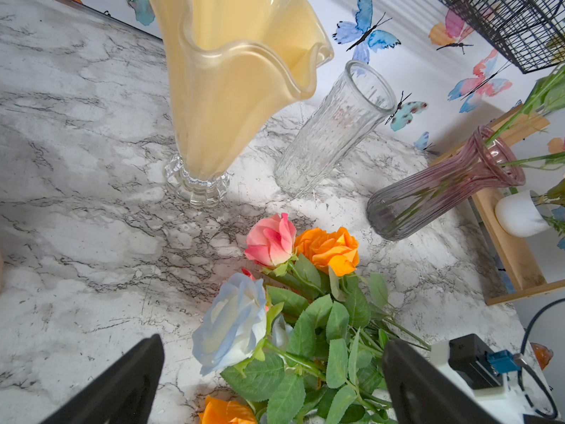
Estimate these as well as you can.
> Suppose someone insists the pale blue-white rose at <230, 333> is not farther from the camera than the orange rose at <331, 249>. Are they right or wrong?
right
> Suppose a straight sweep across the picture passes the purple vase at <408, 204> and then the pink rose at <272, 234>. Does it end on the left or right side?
left
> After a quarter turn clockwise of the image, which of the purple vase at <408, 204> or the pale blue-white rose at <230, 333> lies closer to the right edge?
the purple vase
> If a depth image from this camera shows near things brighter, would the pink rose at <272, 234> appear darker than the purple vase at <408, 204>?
no
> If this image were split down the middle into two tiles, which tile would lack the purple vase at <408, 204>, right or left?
left
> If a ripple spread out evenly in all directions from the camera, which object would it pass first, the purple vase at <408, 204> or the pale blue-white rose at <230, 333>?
the pale blue-white rose
